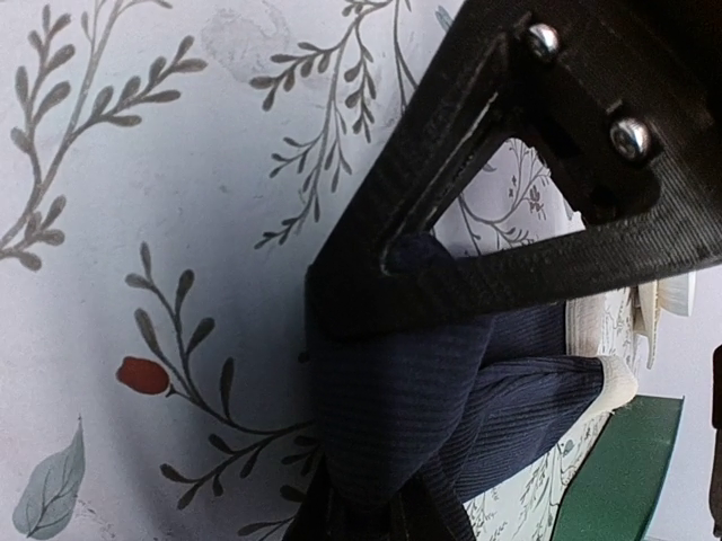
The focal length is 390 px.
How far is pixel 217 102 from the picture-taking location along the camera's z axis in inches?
2.75

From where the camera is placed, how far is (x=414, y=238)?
72 millimetres

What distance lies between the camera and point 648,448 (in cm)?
27.0

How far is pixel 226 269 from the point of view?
7.5 cm

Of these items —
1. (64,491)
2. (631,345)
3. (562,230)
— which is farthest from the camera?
(631,345)

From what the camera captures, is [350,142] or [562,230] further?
[562,230]

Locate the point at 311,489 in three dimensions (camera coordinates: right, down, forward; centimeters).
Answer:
(-1.1, 4.6, 7.0)

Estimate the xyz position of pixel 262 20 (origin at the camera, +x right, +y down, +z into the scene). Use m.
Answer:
(-0.023, -0.057, 0.074)

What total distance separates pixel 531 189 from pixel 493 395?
0.100 meters

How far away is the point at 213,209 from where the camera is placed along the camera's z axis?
0.236 ft

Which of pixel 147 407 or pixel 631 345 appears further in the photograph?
pixel 631 345

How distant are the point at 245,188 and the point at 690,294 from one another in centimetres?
44.8

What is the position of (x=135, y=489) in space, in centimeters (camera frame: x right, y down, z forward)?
(-4.7, 4.6, 6.1)

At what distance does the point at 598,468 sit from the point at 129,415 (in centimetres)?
37.0

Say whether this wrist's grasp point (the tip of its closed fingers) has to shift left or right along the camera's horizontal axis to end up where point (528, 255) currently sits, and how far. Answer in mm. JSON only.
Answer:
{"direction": "right", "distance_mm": 23}

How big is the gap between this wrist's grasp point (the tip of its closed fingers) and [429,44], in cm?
13.0

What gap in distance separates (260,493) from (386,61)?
12.0 centimetres

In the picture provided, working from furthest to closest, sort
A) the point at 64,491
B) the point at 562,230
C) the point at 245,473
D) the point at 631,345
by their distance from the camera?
1. the point at 631,345
2. the point at 562,230
3. the point at 245,473
4. the point at 64,491

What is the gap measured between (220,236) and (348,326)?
0.102 ft

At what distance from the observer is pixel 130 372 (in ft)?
0.203

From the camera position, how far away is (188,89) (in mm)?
66

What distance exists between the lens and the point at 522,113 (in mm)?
77

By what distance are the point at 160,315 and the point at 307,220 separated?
3.9 centimetres

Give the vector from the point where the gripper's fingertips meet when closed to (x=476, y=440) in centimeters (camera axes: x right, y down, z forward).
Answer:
(3.4, 0.2, 1.6)

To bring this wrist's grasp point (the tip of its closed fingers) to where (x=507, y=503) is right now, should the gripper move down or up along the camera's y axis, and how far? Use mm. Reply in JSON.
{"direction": "down", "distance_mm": 81}

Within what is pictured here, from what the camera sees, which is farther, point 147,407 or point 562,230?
point 562,230

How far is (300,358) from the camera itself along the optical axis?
87 millimetres
